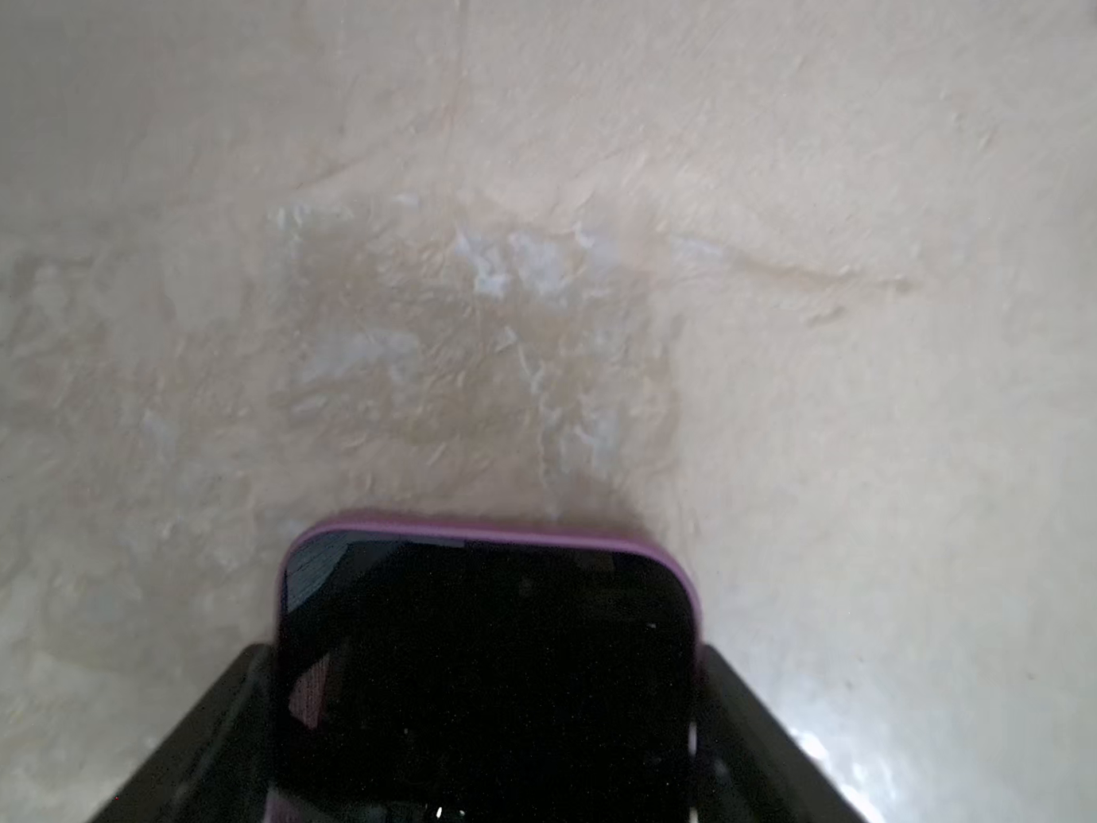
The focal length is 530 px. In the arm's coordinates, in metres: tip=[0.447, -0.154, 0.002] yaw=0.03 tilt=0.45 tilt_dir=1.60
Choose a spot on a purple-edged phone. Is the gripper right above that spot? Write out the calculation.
Purple-edged phone: pixel (484, 679)
Spot straight below the gripper: (495, 673)
Gap right in the picture ≈ -0.002 m
Gap up in the picture ≈ 0.002 m
Picture right, in the arm's axes = (cos(yaw), sin(yaw)) = (cos(0.03), sin(0.03)) = (1.000, 0.030)
Picture up, in the arm's axes = (-sin(yaw), cos(yaw)) = (-0.030, 1.000)
Move = gap right * picture right + gap up * picture up = -0.002 * (1.000, 0.030) + 0.002 * (-0.030, 1.000) = (-0.002, 0.002) m
Goal = tip + move = (0.447, -0.154) + (-0.002, 0.002) = (0.445, -0.152) m
Length of the move = sqrt((-0.002)^2 + 0.002^2) = 0.003 m
Lined up (within 0.02 m)? 0.003 < 0.02, so yes
